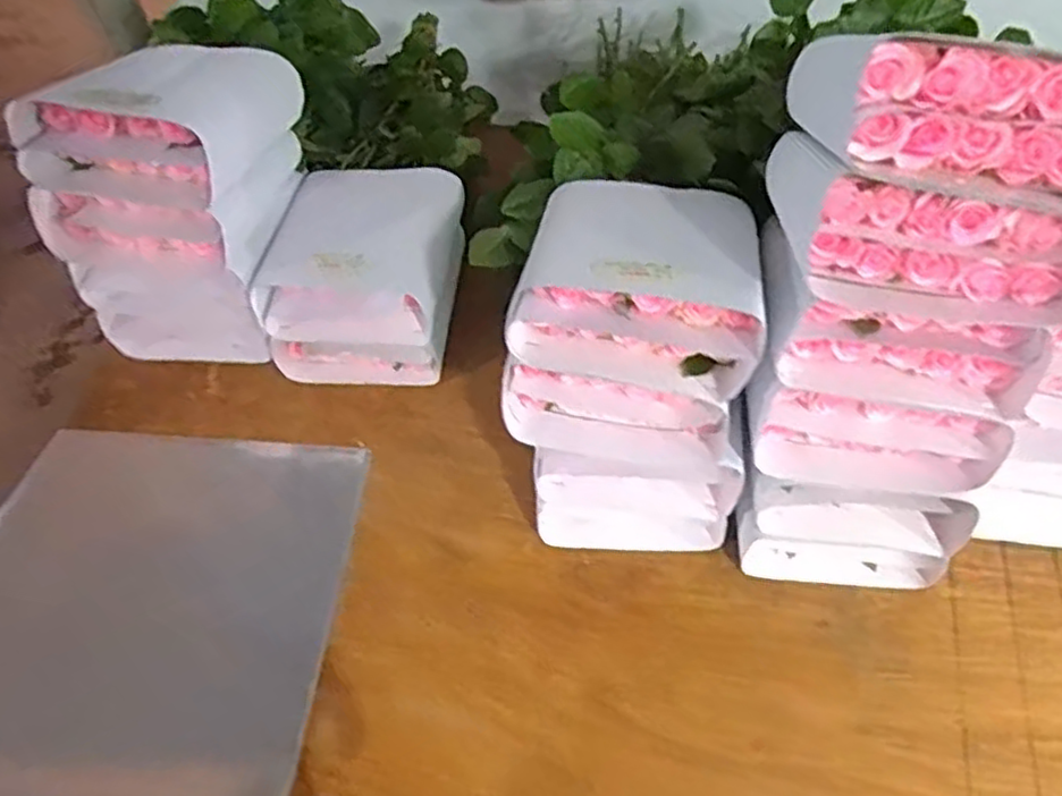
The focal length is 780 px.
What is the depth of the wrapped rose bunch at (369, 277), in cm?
88.9
